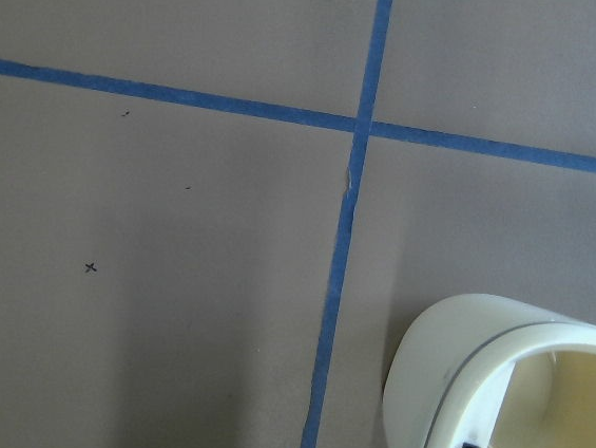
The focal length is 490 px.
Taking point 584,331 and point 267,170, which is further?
point 267,170

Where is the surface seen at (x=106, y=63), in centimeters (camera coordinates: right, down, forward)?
(-13.0, -10.8, 33.1)

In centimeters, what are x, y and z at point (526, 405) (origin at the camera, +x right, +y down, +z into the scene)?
(15.4, 12.2, 32.7)

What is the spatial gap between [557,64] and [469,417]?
249 mm

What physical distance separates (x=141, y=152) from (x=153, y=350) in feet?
0.441

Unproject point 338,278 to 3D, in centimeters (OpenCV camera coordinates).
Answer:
(2.7, 3.7, 33.1)

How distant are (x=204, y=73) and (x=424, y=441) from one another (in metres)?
0.258

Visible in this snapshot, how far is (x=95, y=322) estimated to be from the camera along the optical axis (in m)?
0.334

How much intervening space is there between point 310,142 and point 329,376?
6.29 inches

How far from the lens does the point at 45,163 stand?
33.3 centimetres

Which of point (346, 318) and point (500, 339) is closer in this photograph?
point (500, 339)

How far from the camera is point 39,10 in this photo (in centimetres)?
33.2

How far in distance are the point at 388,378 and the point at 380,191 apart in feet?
0.406

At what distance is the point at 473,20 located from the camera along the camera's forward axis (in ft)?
1.075

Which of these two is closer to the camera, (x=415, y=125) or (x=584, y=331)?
(x=584, y=331)

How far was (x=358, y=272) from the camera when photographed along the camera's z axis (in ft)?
1.086

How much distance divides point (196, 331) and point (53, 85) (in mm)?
193

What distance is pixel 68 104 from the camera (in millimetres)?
332

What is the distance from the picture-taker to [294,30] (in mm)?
329

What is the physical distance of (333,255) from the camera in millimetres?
331

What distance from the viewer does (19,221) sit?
33.3 cm
